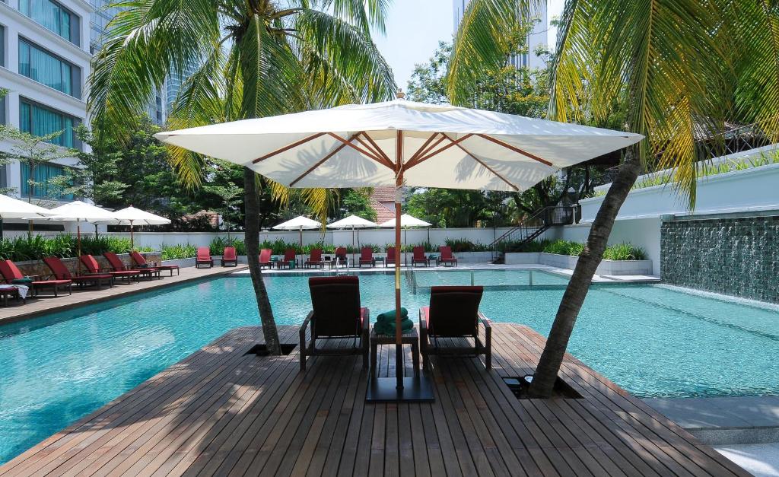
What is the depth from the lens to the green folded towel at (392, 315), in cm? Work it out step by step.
Edges: (376, 319), (408, 311)
Actual size across the line of sight ≈ 32.7 cm
Size in pixels = √((408 - 376)² + (319 - 311)²) = 33 px
Focal length ≈ 480 px
Distance = focal length × actual size / size in pixels = 480 × 32.7 / 33 = 475.6 cm
